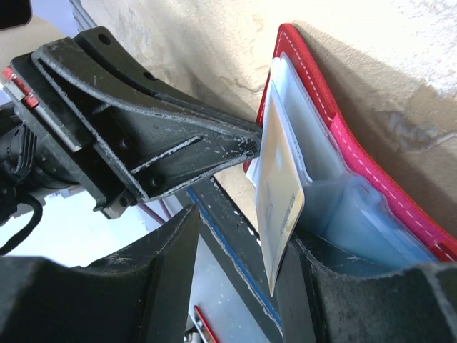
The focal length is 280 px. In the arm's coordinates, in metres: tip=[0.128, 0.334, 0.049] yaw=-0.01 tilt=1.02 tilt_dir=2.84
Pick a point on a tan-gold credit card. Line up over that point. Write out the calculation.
Tan-gold credit card: pixel (280, 171)
Going straight down, the gripper lands at: (284, 186)
Error right in the image ≈ 0.031 m
Error up in the image ≈ 0.042 m
Image right, in the arm's axes = (cos(yaw), sin(yaw)) = (cos(-0.01), sin(-0.01)) = (1.000, -0.010)
Image up, in the arm's axes = (-sin(yaw), cos(yaw)) = (0.010, 1.000)
Move = error right * image right + error up * image up = 0.031 * (1.000, -0.010) + 0.042 * (0.010, 1.000) = (0.031, 0.042) m
New position = tip + move = (0.128, 0.334) + (0.031, 0.042) = (0.159, 0.376) m
Length of the move = sqrt(0.031^2 + 0.042^2) = 0.052 m
Lined up to begin with (within 0.02 m)? 0.052 >= 0.02, so no
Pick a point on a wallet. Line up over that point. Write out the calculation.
Wallet: pixel (365, 179)
Going straight down, the gripper lands at: (284, 186)
Error right in the image ≈ 0.055 m
Error up in the image ≈ 0.049 m
Image right, in the arm's axes = (cos(yaw), sin(yaw)) = (cos(-0.01), sin(-0.01)) = (1.000, -0.010)
Image up, in the arm's axes = (-sin(yaw), cos(yaw)) = (0.010, 1.000)
Move = error right * image right + error up * image up = 0.055 * (1.000, -0.010) + 0.049 * (0.010, 1.000) = (0.055, 0.048) m
New position = tip + move = (0.128, 0.334) + (0.055, 0.048) = (0.183, 0.382) m
Length of the move = sqrt(0.055^2 + 0.048^2) = 0.073 m
Lined up to begin with (within 0.02 m)? 0.073 >= 0.02, so no
